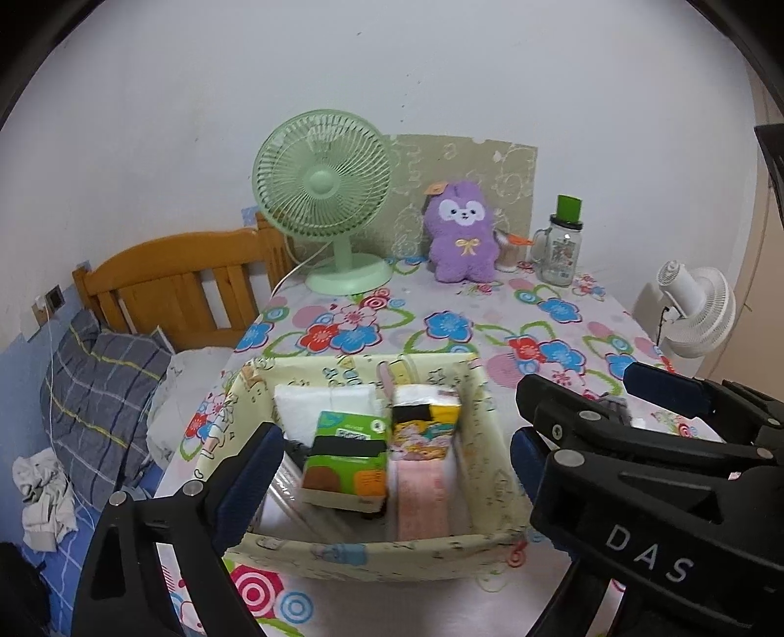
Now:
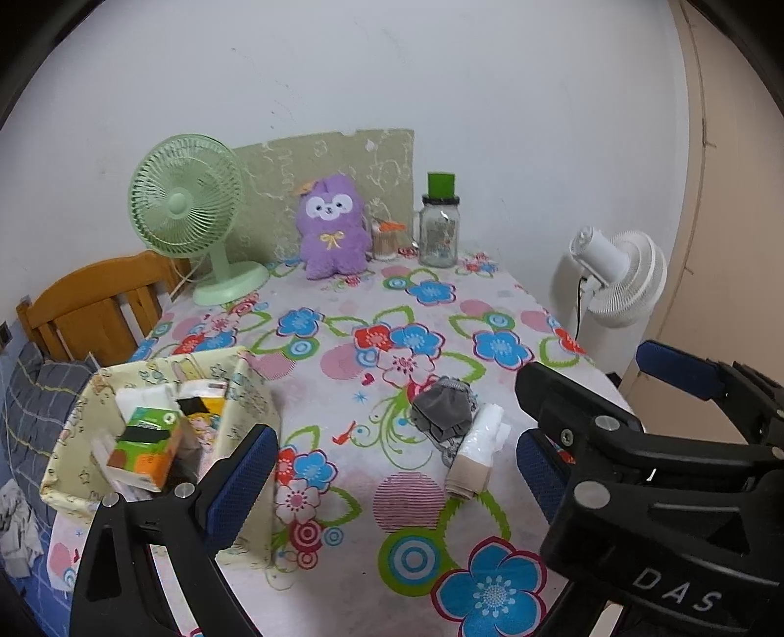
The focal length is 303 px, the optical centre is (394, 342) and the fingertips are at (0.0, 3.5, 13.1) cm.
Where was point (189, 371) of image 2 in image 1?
[400, 374]
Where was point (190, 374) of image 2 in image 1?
[399, 377]
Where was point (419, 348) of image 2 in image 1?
[567, 364]
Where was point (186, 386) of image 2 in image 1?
[403, 391]
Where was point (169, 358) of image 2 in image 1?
[374, 357]
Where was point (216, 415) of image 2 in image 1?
[440, 423]
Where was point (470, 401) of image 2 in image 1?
[628, 414]
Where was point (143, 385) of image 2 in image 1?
[324, 384]
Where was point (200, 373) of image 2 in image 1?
[414, 377]
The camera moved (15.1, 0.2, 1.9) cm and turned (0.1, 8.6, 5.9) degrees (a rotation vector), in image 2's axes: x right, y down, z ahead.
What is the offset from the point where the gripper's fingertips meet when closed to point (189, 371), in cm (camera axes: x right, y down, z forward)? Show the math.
In image 1: (400, 374)
Lens distortion: too large to triangulate
Depth by eye ≈ 22.0 cm
Right of the camera ≈ -18.0 cm
Down from the camera ≈ 2.5 cm
Offset = (right, down, depth) - fingertips = (-18.0, 2.5, 22.0) - (0.0, 3.5, 13.1) = (-18.0, -1.0, 8.9) cm
Would the fingertips close on that exact spot? no
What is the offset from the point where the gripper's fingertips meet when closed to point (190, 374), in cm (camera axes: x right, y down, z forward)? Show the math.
In image 1: (399, 377)
Lens distortion: too large to triangulate
Depth by eye ≈ 22.1 cm
Right of the camera ≈ -18.0 cm
Down from the camera ≈ 2.8 cm
Offset = (right, down, depth) - fingertips = (-18.0, 2.8, 22.1) - (0.0, 3.5, 13.1) = (-18.0, -0.7, 9.0) cm
Would the fingertips close on that exact spot? no
